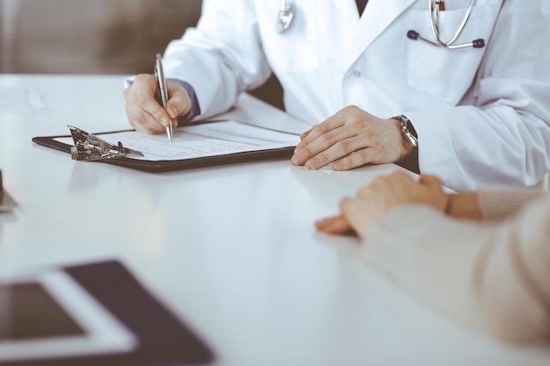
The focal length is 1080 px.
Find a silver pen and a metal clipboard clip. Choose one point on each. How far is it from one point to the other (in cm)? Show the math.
Silver pen: pixel (162, 90), depth ≈ 160.7 cm
Metal clipboard clip: pixel (96, 147), depth ≈ 139.9 cm
Difference across the image ≈ 11.2 cm
Depth difference = 160.7 − 139.9 = 20.8 cm
Distance = √(difference across the image² + depth difference²) = √(11.2² + 20.8²) = 23.6 cm
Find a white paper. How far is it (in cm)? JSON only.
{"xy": [200, 141], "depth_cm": 151.2}
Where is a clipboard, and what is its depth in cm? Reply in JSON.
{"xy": [178, 162], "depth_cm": 134.1}
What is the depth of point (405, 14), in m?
1.690
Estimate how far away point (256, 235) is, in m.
1.122
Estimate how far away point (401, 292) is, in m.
1.002
